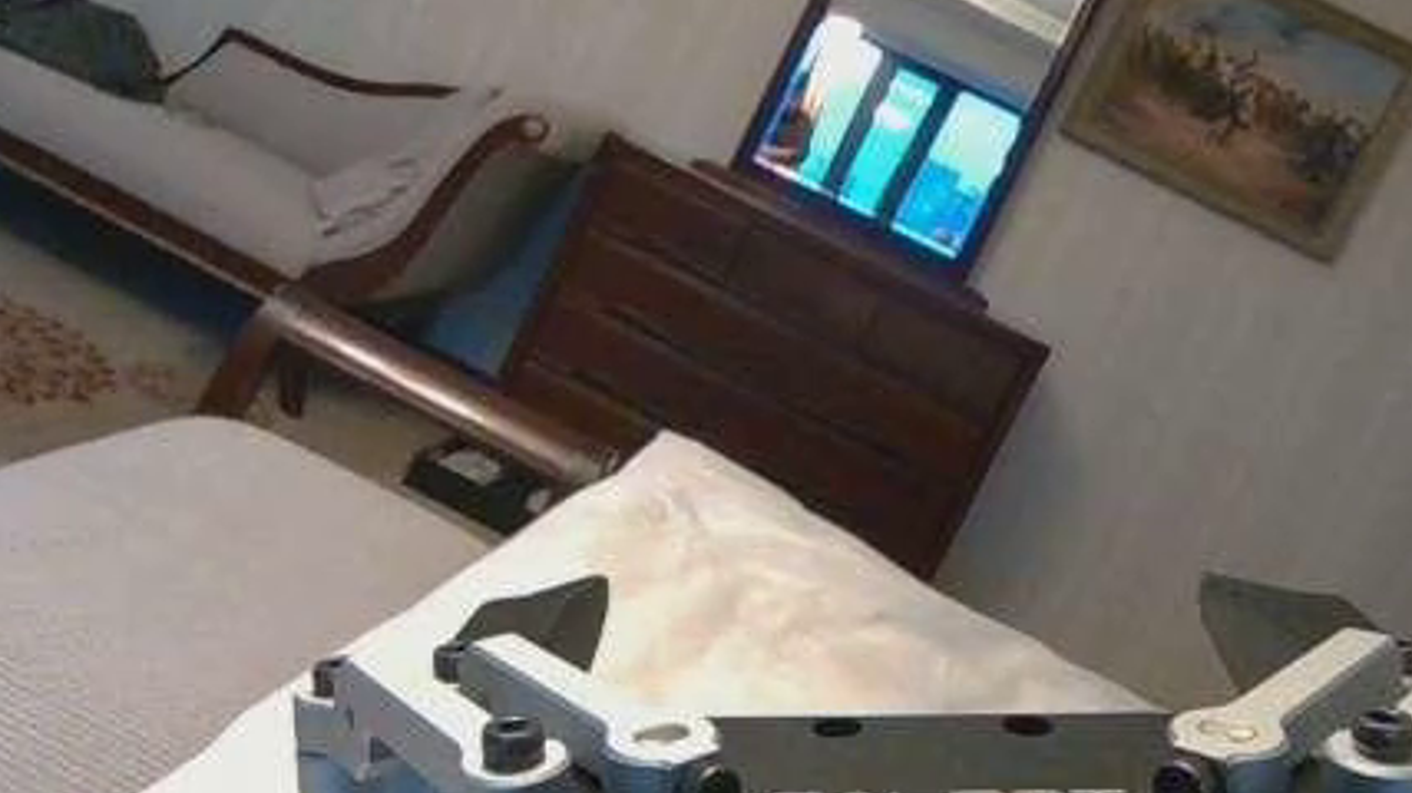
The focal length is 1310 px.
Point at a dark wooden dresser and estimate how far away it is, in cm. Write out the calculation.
Pixel: (702, 312)
Edge pixels: (556, 258), (992, 450)
Size in the image = √((992 - 556)² + (450 - 258)²) = 476 px
True size ≈ 109.9 cm
Depth = focal length × true size / size in the image = 1310 × 109.9 / 476 = 302.5 cm
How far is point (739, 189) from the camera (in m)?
3.036
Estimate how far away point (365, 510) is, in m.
1.444
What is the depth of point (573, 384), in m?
3.046
